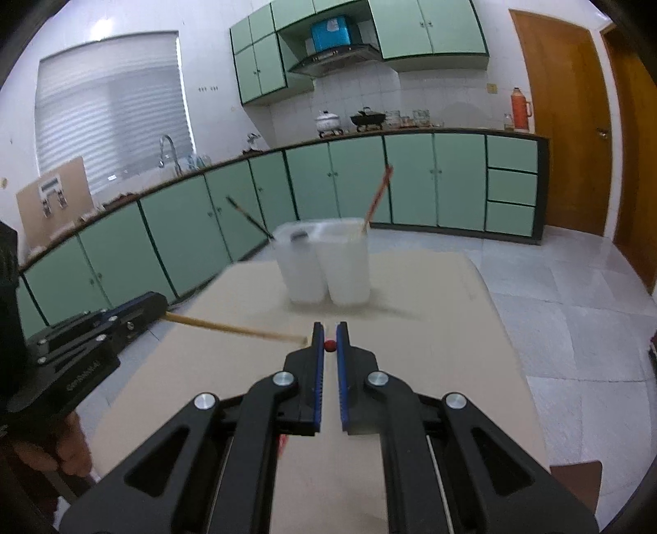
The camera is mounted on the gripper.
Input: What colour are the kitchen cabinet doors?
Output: Pale green
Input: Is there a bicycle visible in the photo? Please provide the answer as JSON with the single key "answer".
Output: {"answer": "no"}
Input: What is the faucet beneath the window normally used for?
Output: It is normally used to supply water for washing and rinsing.
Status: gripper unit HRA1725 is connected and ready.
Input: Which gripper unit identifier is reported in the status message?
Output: The reported gripper unit identifier is HRA1725.
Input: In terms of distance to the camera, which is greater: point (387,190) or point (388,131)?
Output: Point (387,190).
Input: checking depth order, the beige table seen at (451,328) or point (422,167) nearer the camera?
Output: The beige table seen at (451,328).
